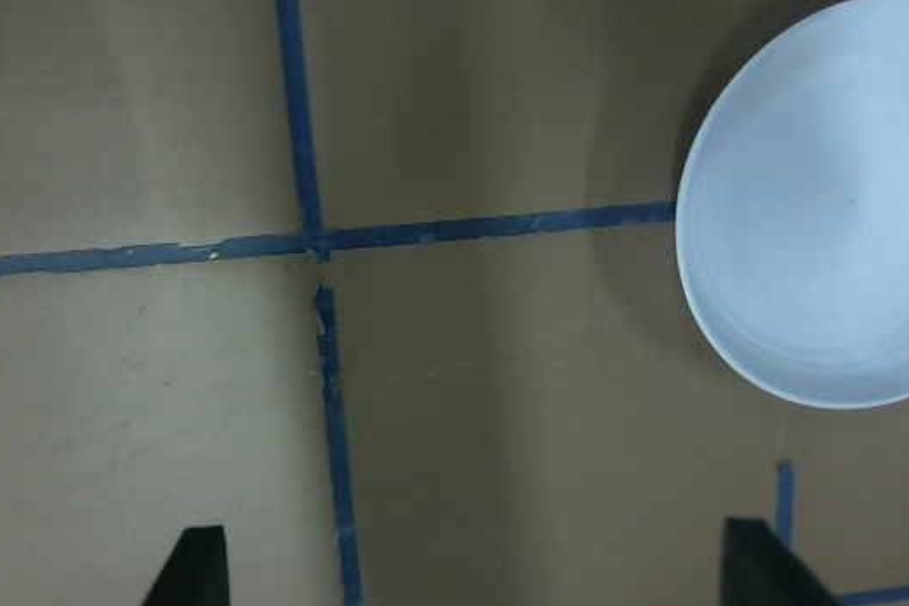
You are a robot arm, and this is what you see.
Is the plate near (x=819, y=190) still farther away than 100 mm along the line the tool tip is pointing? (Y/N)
Y
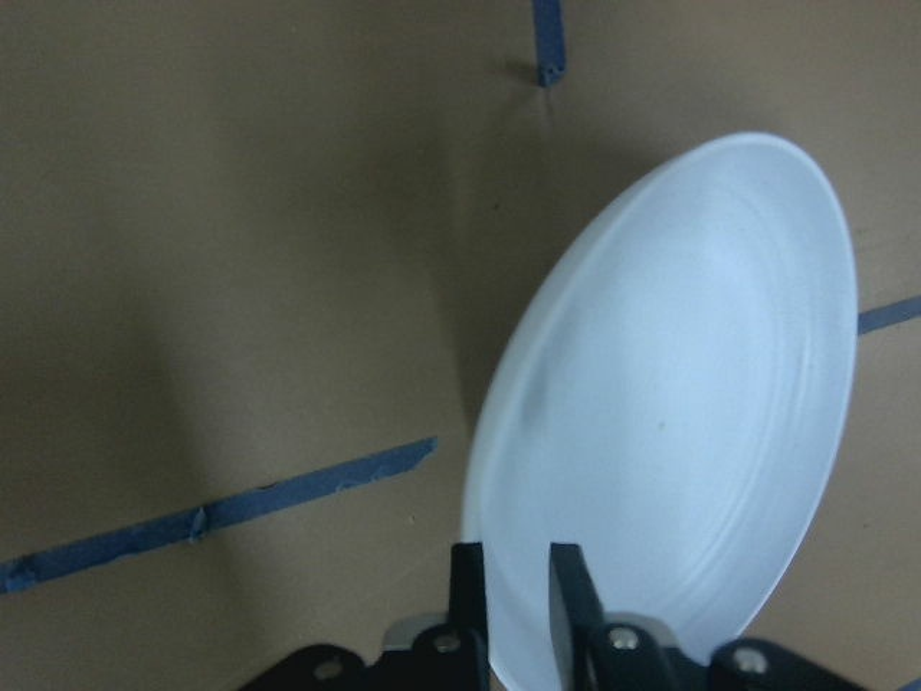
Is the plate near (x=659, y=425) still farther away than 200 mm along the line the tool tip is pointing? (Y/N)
N
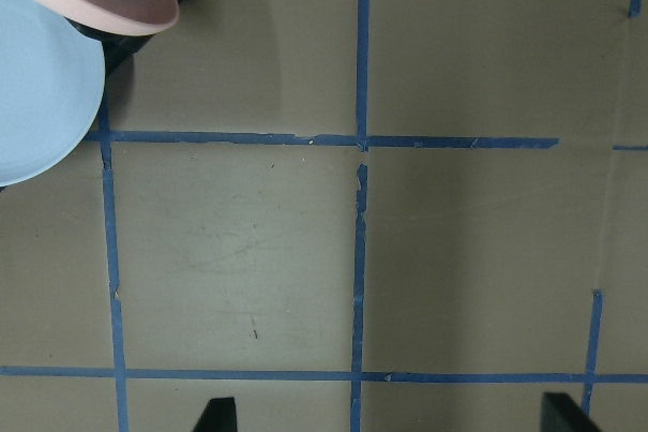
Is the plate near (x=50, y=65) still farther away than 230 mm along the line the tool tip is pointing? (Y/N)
Y
